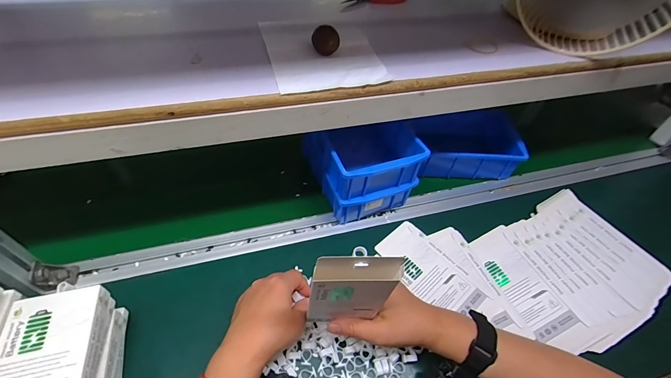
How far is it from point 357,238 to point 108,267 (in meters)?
0.34

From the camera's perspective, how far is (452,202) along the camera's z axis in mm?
588

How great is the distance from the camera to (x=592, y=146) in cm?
82.7

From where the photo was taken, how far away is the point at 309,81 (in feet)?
1.22

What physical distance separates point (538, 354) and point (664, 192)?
1.972 feet

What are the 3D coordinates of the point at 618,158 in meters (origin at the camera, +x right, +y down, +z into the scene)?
(0.552, -0.059, 0.649)

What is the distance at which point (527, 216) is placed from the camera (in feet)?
1.84

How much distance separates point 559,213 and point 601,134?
36.6 cm

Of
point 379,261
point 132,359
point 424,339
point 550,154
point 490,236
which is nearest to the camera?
point 379,261

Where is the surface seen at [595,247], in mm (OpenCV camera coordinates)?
(375, 84, 481)

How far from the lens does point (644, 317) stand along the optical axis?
0.42m

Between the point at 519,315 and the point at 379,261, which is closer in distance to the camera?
the point at 379,261

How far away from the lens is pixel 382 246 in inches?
19.41

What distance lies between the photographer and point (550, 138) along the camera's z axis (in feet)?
3.02

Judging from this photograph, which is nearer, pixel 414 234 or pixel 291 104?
pixel 291 104

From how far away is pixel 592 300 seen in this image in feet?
1.42

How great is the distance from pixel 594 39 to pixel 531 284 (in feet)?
1.12

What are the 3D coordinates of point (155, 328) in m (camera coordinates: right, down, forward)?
(-0.226, 0.175, 0.419)

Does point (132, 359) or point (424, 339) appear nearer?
point (424, 339)

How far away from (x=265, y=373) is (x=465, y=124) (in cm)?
53.0

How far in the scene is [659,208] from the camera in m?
0.72

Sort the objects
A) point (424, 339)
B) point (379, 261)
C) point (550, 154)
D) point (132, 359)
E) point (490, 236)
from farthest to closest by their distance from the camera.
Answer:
1. point (550, 154)
2. point (490, 236)
3. point (132, 359)
4. point (424, 339)
5. point (379, 261)

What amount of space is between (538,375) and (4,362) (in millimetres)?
501
